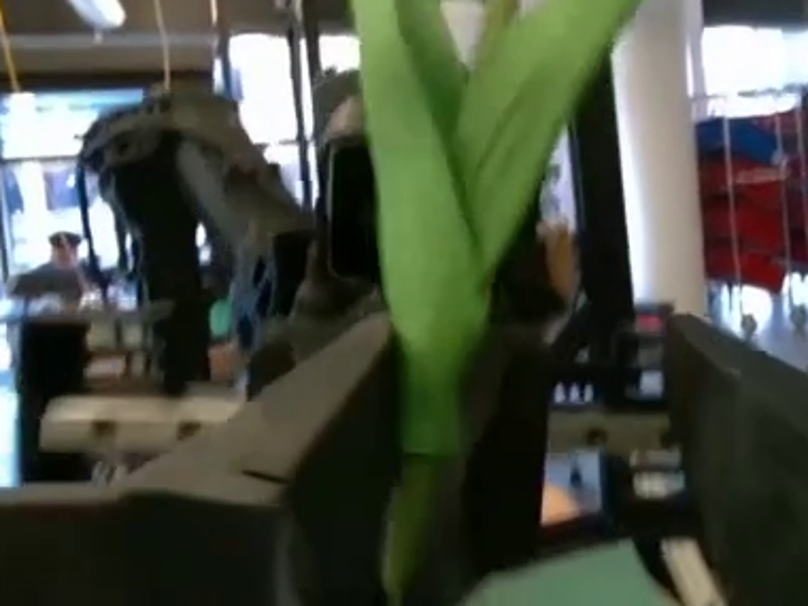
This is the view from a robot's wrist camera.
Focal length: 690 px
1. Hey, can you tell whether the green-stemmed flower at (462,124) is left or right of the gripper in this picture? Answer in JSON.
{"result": "left"}
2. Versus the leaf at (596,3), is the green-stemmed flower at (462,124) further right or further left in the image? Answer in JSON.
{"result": "left"}
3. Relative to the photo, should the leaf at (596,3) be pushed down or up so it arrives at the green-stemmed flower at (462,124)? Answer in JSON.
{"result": "down"}
